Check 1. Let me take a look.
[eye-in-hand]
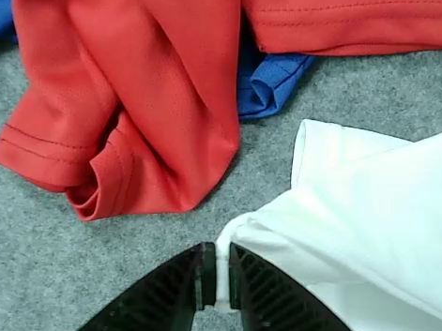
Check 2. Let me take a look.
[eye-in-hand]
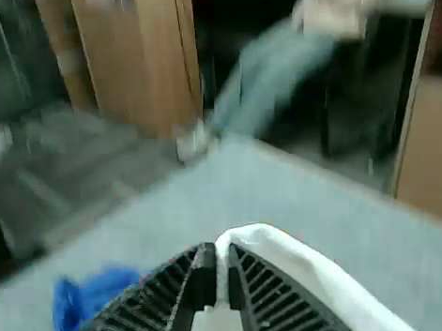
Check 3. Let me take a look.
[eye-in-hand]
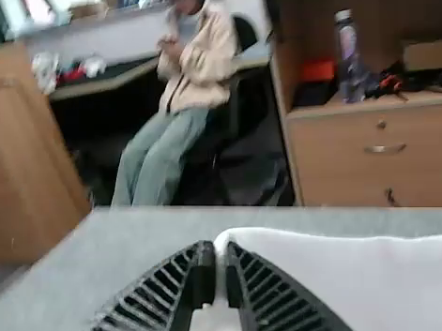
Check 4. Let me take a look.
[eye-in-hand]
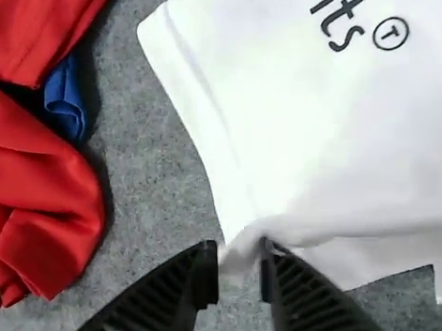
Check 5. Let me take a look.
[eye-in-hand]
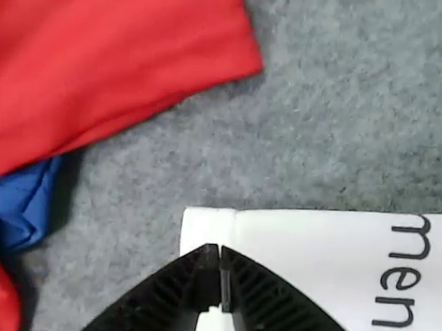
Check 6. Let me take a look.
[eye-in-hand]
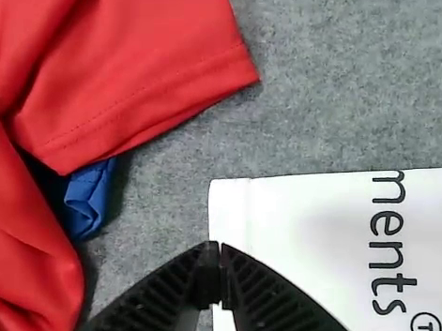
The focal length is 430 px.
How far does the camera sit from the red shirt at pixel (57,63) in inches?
7.5 inches.
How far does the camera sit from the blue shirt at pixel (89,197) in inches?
Close to 7.7 inches.
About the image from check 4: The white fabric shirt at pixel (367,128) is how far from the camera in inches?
About 5.9 inches.
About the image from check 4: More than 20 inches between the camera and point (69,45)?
No.
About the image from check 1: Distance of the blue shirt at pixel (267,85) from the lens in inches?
It's 7.0 inches away.
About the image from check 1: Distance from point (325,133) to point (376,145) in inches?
~0.8 inches
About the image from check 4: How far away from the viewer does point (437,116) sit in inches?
Its depth is about 5.5 inches.
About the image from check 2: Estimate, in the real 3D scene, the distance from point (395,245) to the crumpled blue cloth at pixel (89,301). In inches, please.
They're about 15.8 inches apart.
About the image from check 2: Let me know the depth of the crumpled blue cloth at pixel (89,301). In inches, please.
About 19.3 inches.
